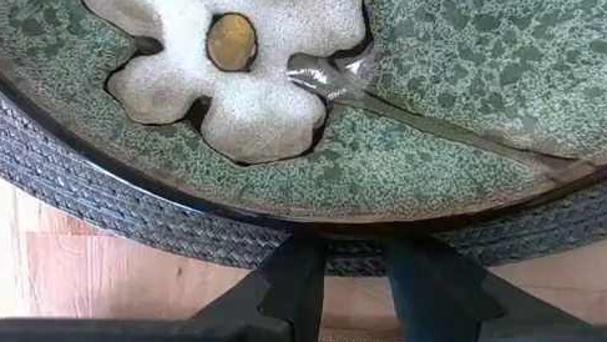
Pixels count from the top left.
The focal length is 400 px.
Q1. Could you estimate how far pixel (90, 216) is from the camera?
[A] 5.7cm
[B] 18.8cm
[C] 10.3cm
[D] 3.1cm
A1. [C] 10.3cm

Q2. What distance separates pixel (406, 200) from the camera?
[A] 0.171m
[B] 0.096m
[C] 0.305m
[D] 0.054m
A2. [B] 0.096m

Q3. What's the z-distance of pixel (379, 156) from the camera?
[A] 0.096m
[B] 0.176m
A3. [A] 0.096m

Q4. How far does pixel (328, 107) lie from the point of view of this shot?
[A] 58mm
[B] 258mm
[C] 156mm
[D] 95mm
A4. [D] 95mm

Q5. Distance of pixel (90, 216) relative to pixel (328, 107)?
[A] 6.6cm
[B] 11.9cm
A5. [A] 6.6cm

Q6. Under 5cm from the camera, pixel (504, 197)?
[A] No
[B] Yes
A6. [A] No

